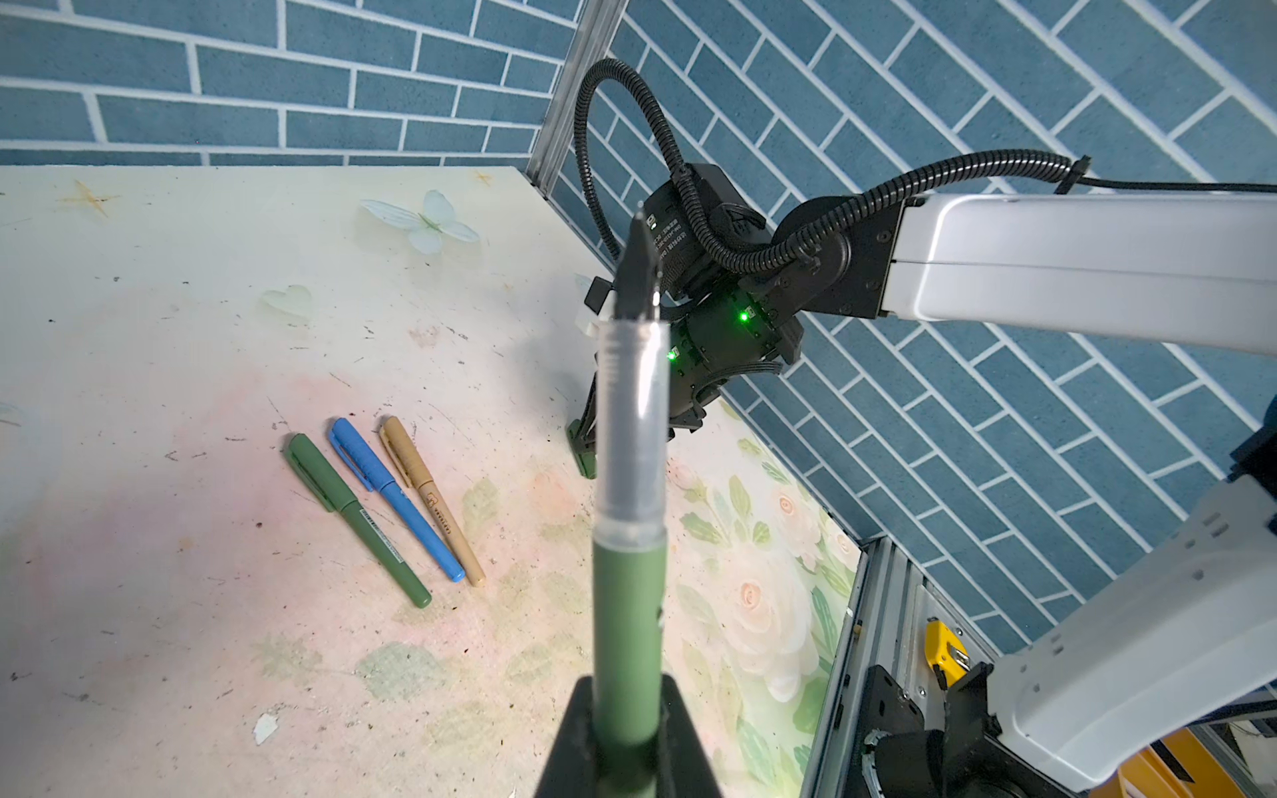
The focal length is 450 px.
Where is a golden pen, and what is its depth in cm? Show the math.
Location: (396, 441)
Opposite edges: (384, 420), (478, 584)
Span in the image = √((478 − 384)² + (584 − 420)²) = 189 px
Actual span ≈ 13.3 cm
Depth = focal length × actual span ÷ span in the image = 450 × 13.3 ÷ 189 = 31.7 cm
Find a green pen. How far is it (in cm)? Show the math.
Location: (308, 461)
Opposite edges: (290, 439), (424, 607)
Span in the image = √((424 − 290)² + (607 − 439)²) = 215 px
Actual span ≈ 13.5 cm
Depth = focal length × actual span ÷ span in the image = 450 × 13.5 ÷ 215 = 28.3 cm
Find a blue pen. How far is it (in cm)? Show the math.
Location: (348, 441)
Opposite edges: (333, 424), (459, 580)
Span in the image = √((459 − 333)² + (580 − 424)²) = 201 px
Actual span ≈ 13.5 cm
Depth = focal length × actual span ÷ span in the image = 450 × 13.5 ÷ 201 = 30.2 cm
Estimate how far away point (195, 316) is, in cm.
31.2
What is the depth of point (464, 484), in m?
0.349
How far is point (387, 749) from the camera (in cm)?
24.5
